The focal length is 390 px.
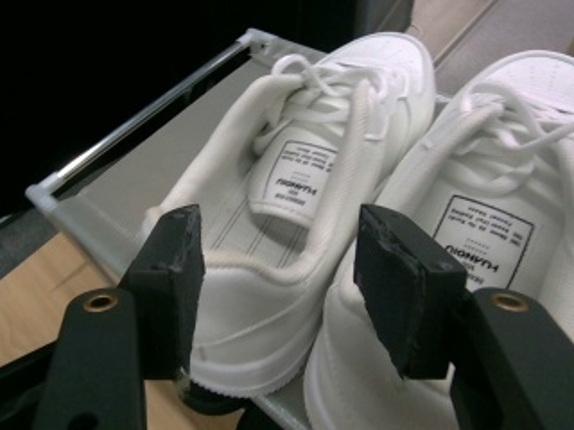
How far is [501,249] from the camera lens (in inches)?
6.94

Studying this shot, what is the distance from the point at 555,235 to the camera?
0.178m

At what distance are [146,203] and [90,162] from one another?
71mm

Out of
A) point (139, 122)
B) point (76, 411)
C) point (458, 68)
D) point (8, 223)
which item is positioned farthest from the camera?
point (458, 68)

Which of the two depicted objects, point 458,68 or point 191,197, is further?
point 458,68

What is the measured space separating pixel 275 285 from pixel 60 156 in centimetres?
131.0

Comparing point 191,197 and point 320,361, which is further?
point 191,197

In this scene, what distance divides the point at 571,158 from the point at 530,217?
0.103 feet

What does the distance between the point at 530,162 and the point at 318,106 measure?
103 mm

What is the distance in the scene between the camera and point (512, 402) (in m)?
0.057

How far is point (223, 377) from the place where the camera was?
16.2 cm

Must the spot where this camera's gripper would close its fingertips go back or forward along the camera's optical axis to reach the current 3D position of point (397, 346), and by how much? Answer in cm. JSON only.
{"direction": "back", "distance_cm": 3.1}

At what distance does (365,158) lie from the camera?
0.164 m

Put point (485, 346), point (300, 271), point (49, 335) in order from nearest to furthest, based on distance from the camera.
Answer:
point (485, 346) < point (300, 271) < point (49, 335)

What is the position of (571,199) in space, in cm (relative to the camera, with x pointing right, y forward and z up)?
(10.3, 15.2, 0.6)

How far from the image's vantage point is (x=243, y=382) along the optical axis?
166 mm

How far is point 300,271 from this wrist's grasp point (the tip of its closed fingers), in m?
0.036

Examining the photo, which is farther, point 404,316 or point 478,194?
point 478,194

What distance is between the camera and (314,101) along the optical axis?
219 mm

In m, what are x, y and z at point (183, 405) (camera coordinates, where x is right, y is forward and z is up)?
(-0.100, 0.369, -0.186)

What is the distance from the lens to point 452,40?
1.750 m

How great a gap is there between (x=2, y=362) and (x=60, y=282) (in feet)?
0.341

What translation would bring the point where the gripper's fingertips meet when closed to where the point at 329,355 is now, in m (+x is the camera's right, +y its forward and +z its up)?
(0.018, 0.040, -0.048)

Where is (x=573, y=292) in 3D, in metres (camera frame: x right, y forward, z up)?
(0.092, 0.135, -0.025)

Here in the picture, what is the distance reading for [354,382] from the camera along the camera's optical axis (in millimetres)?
148

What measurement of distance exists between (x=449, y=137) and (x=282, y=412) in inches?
5.59

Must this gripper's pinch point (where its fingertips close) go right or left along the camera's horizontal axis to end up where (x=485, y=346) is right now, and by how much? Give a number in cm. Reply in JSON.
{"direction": "right", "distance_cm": 3.4}
